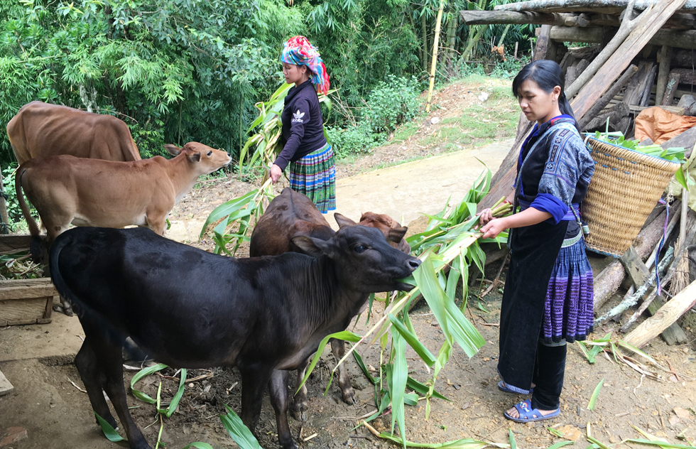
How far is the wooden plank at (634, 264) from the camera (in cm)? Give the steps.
Opposite edges: (625, 252), (644, 282)
True size ≈ 32.0 cm
Size in the image = sqrt((644 - 625)^2 + (282 - 252)^2) = 36 px
Focal length ≈ 520 px
Distance from the camera = focal length * true size / size in the image = 520 * 32.0 / 36 = 462.2 cm
